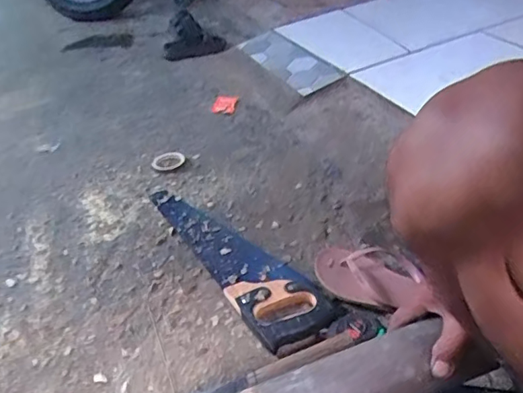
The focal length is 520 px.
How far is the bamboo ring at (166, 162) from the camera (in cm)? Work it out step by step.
Opposite edges: (151, 166), (185, 157)
Physical size: about 7.7 cm
Size in the image = sqrt((185 - 151)^2 + (166 - 157)^2) = 35 px
Depth = focal length * physical size / size in the image = 520 * 7.7 / 35 = 114.4 cm
